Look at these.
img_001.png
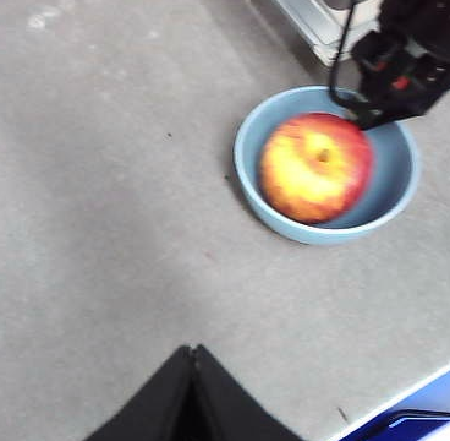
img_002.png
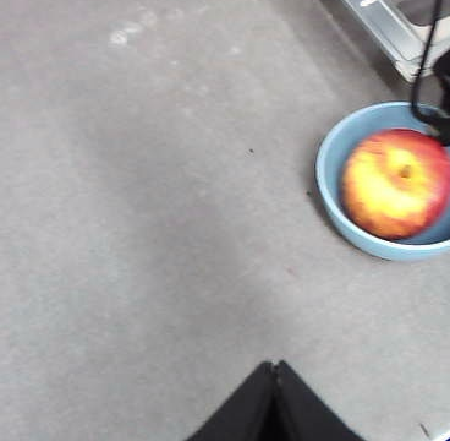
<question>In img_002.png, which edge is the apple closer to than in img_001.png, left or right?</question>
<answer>Right.</answer>
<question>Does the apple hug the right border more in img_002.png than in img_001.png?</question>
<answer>Yes.</answer>
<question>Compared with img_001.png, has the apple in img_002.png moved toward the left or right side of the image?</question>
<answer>Right.</answer>
